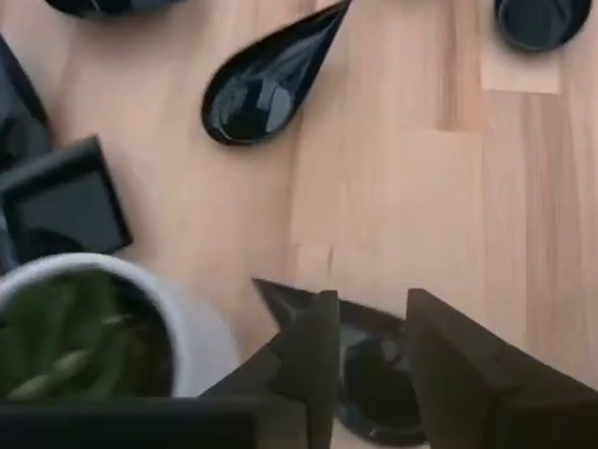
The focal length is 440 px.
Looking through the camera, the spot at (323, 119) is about 9.0 inches away.
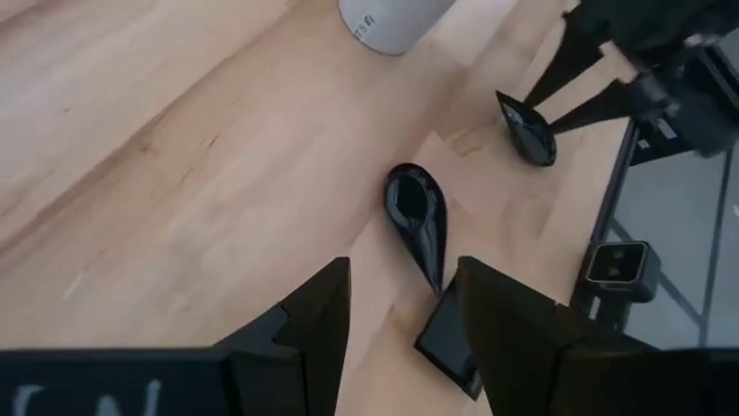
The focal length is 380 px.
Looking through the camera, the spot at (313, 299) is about 3.0 inches away.
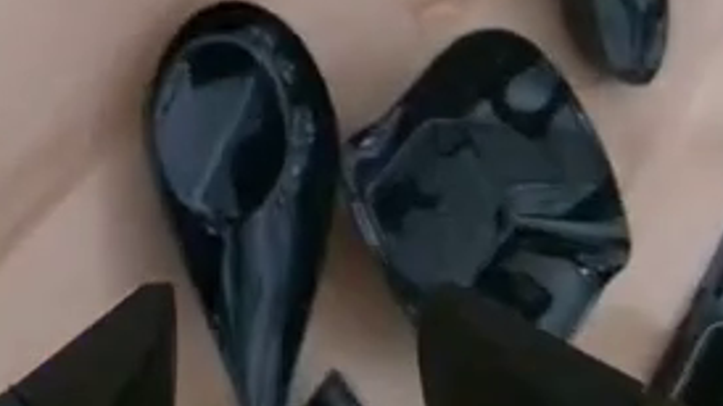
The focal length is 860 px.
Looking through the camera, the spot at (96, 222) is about 6.9 inches away.
